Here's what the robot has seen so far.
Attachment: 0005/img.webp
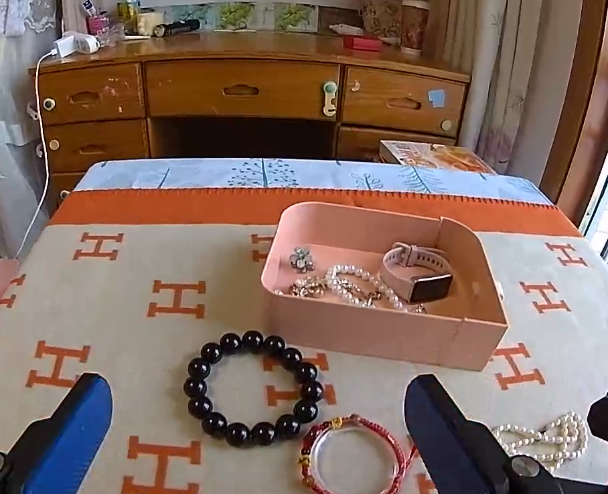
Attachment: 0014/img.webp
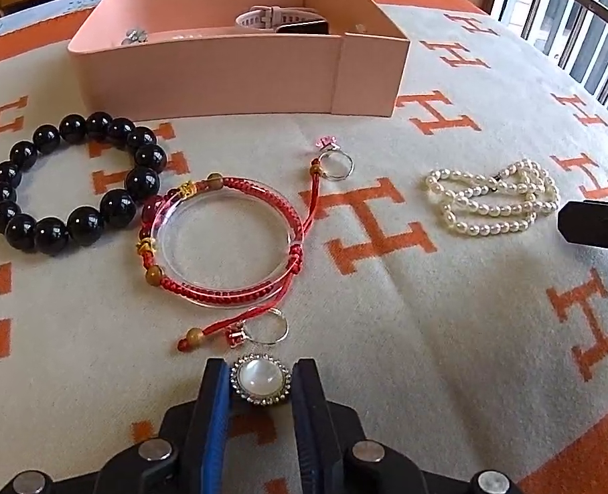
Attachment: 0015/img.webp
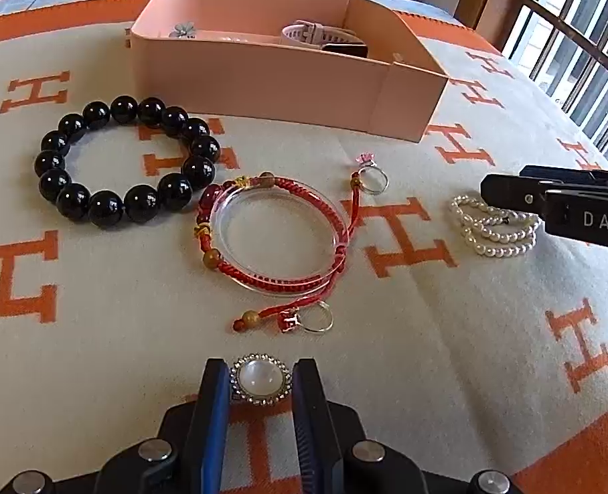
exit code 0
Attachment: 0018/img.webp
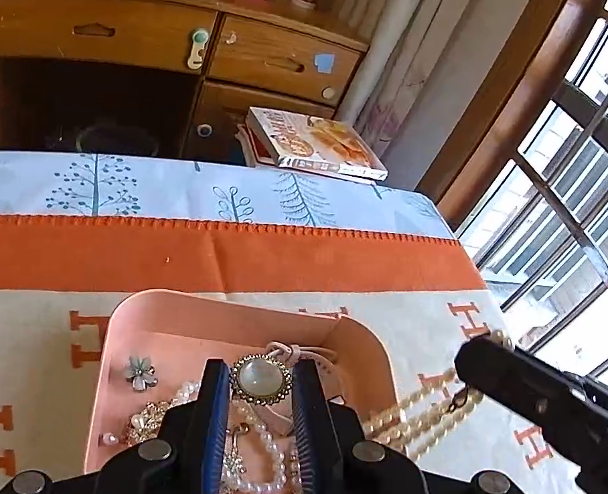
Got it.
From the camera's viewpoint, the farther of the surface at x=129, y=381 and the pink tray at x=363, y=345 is the pink tray at x=363, y=345.
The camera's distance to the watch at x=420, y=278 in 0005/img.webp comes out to 32.6 cm.
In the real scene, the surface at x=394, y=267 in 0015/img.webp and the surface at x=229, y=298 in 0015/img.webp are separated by 7.4 cm, point to point.
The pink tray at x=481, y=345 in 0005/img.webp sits 26.9 cm from the camera.
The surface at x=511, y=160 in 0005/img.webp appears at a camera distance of 103.7 cm.
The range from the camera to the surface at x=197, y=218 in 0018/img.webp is 35.8 cm.
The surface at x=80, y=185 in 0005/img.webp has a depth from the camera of 46.8 cm.
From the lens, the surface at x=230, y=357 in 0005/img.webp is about 28.1 cm away.
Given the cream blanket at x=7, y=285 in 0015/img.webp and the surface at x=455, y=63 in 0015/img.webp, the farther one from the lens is the surface at x=455, y=63 in 0015/img.webp.
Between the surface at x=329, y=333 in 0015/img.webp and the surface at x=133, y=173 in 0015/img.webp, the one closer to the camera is the surface at x=329, y=333 in 0015/img.webp.
